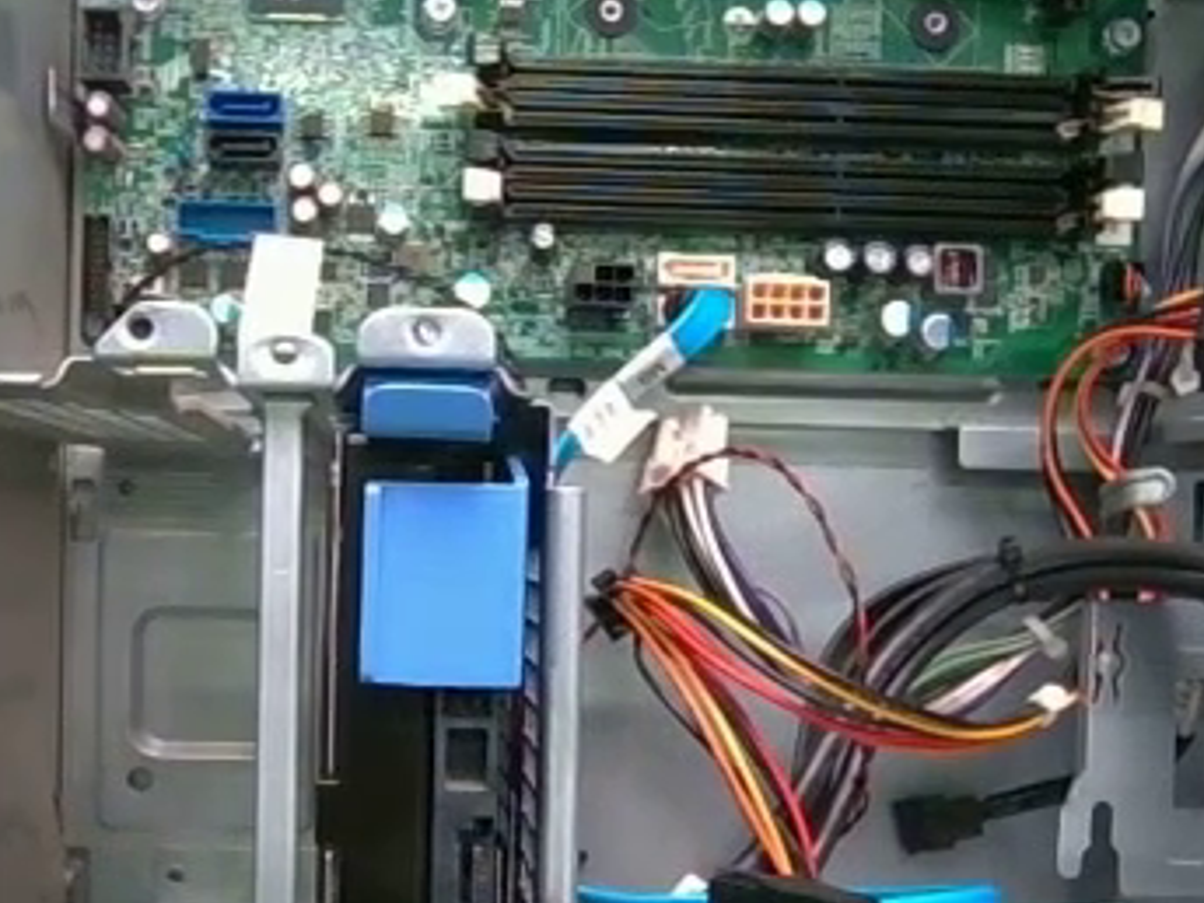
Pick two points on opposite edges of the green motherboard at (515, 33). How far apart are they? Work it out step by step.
True size ≈ 24.3 cm
Edges: (82, 27), (1142, 42)
Apparent size = sqrt((1142 - 82)^2 + (42 - 27)^2) = 1060 px
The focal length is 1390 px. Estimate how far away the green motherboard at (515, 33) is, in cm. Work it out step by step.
Depth = focal length * true size / apparent size = 1390 * 24.3 / 1060 = 31.9 cm
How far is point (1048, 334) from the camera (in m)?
0.322
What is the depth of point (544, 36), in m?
0.317
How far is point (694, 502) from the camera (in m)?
0.313
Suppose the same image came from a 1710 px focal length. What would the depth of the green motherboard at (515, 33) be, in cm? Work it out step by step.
Depth = focal length * true size / apparent size = 1710 * 24.3 / 1060 = 39.2 cm
